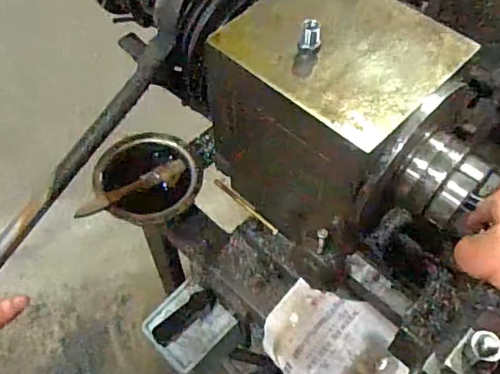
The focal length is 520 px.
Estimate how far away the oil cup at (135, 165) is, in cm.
67.0
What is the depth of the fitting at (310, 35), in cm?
40.6
